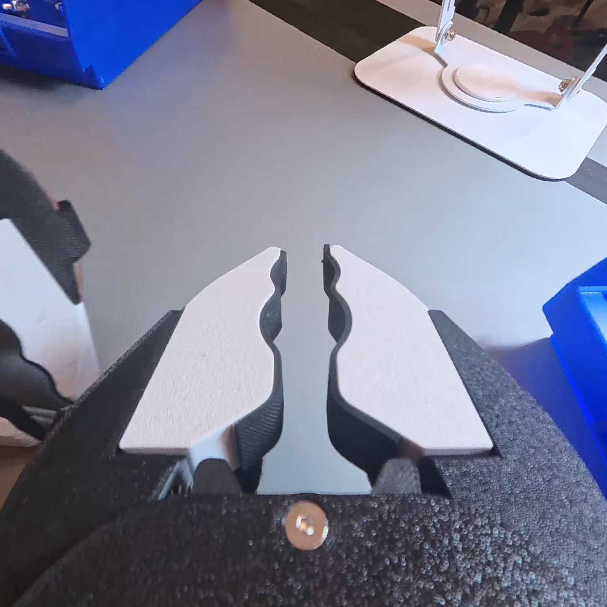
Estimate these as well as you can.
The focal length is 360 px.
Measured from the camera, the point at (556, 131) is 31.6 centimeters away.
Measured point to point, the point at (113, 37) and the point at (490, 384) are 38.1 centimeters apart.
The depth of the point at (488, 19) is 198.3 centimeters.
